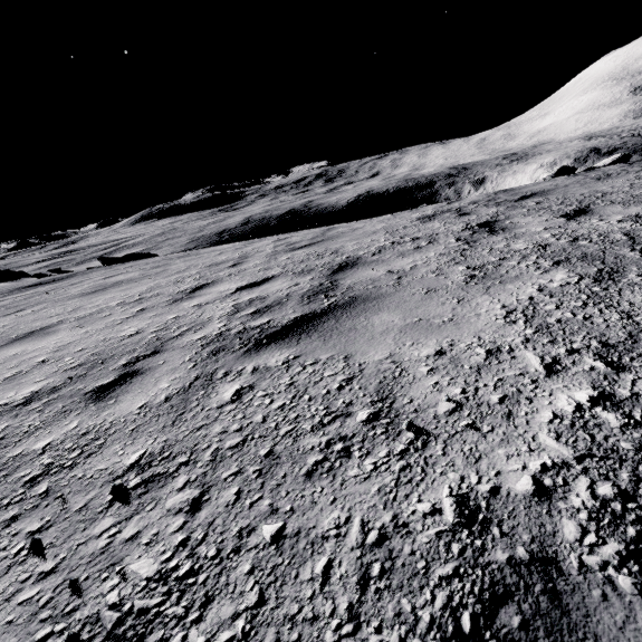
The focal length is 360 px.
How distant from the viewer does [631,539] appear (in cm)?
88

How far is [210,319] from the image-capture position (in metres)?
3.54

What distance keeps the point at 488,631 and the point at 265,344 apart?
6.83 ft

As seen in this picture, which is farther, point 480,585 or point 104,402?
point 104,402

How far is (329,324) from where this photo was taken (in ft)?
8.92

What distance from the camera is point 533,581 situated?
0.85 metres

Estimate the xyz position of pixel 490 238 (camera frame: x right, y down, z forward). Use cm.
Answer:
(200, -97, 414)

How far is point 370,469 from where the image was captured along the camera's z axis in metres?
1.30

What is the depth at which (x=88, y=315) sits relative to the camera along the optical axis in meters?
5.06

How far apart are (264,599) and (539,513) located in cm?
81

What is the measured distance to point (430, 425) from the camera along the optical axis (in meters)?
1.44

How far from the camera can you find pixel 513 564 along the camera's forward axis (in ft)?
2.93

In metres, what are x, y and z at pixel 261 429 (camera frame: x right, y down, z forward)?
(-0.28, 0.51, 1.68)

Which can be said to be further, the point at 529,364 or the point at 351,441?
the point at 529,364

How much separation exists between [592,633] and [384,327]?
182 cm

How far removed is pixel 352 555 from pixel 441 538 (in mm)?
261

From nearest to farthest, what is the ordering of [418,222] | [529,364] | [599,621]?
1. [599,621]
2. [529,364]
3. [418,222]

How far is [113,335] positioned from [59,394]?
126 centimetres

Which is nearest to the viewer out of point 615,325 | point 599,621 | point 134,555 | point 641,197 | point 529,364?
point 599,621

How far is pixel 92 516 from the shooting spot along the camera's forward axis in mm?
1407

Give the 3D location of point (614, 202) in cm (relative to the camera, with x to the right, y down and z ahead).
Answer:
(377, -151, 447)

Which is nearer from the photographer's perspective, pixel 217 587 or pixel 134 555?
pixel 217 587

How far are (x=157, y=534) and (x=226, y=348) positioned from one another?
5.16 feet
